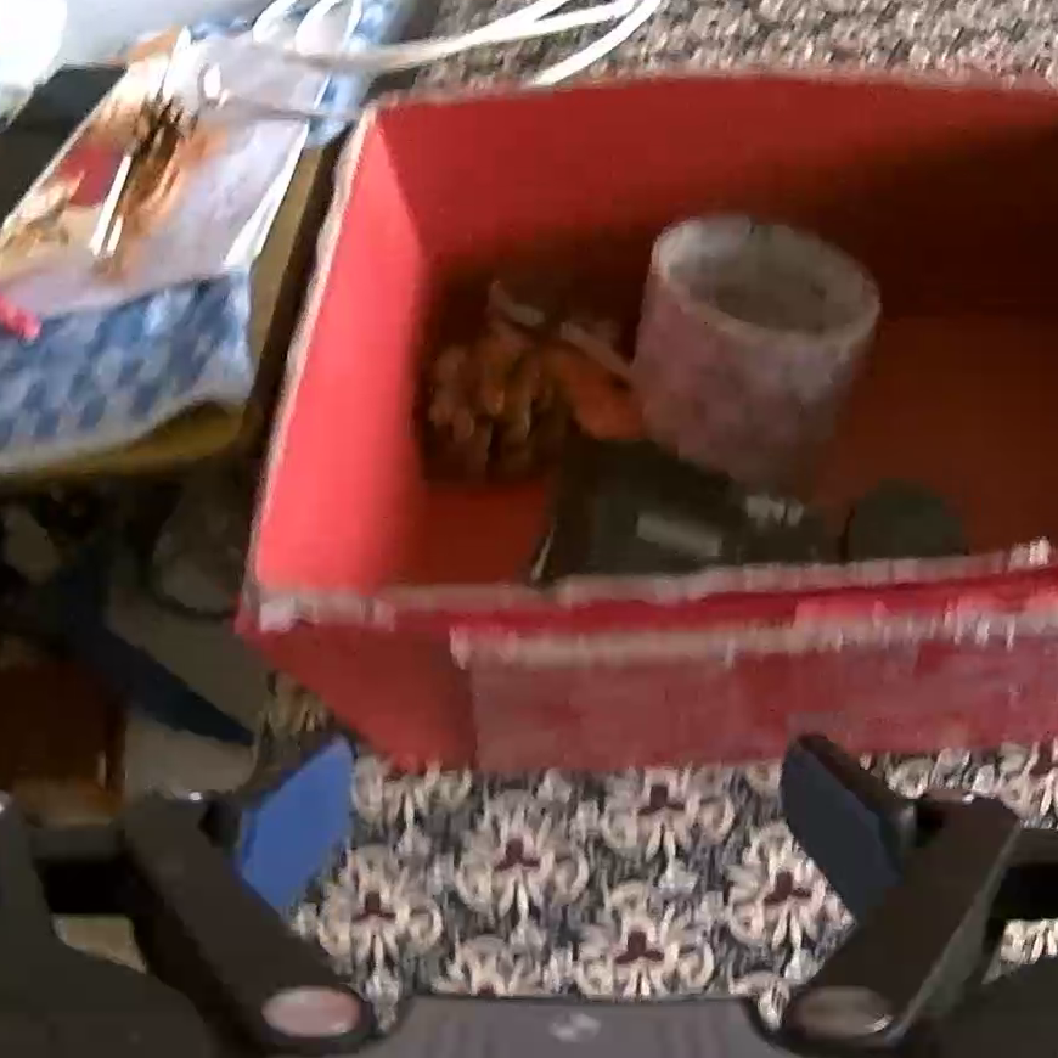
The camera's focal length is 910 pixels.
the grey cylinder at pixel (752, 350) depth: 11 inches
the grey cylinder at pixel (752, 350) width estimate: 3 inches
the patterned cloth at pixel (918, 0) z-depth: 19 inches
